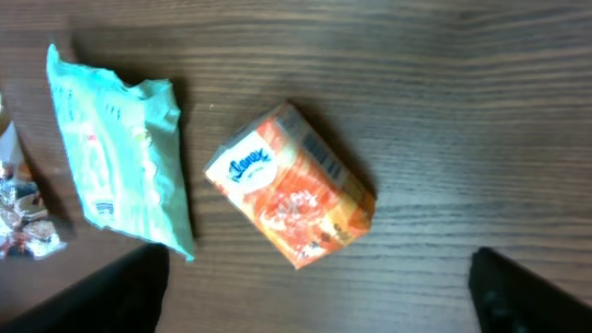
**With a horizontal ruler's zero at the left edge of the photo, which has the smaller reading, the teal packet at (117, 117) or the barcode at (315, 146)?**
The teal packet.

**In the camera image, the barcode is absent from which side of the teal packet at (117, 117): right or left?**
Left.

